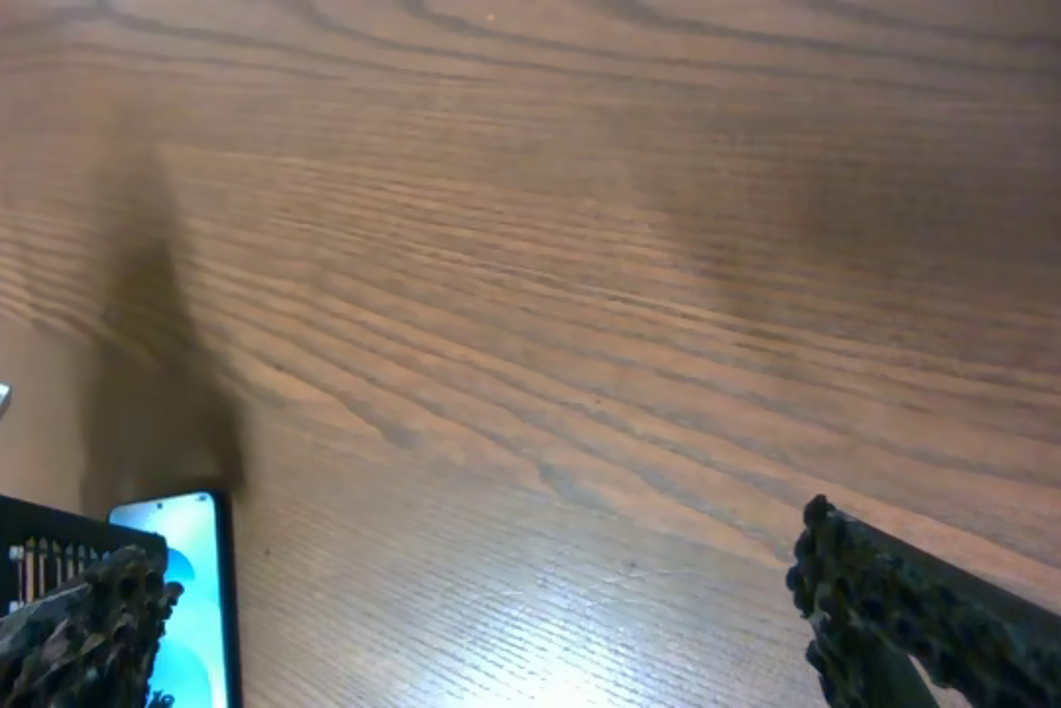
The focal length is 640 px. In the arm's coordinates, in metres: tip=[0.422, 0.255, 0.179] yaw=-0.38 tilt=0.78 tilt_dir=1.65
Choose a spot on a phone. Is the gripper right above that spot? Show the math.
Phone: pixel (199, 665)
Where the gripper would land: (637, 542)
Error right in the picture ~ -0.222 m
Error up in the picture ~ -0.067 m
Picture right, in the arm's axes = (cos(yaw), sin(yaw)) = (cos(-0.38), sin(-0.38)) = (0.929, -0.371)
Picture up, in the arm's axes = (-sin(yaw), cos(yaw)) = (0.371, 0.929)
Move = error right * picture right + error up * picture up = -0.222 * (0.929, -0.371) + (-0.067) * (0.371, 0.929) = (-0.231, 0.020) m
Goal = tip + move = (0.422, 0.255) + (-0.231, 0.020) = (0.191, 0.275) m
Length of the move = sqrt((-0.231)**2 + 0.020**2) = 0.232 m
Lined up (within 0.02 m)? 0.232 >= 0.02, so no
